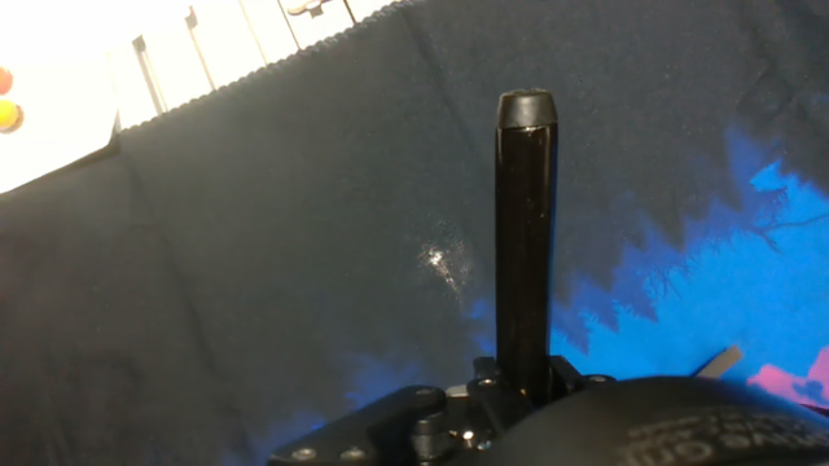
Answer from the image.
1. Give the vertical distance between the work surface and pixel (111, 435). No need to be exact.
0 cm.
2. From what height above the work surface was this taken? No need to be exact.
40 cm.
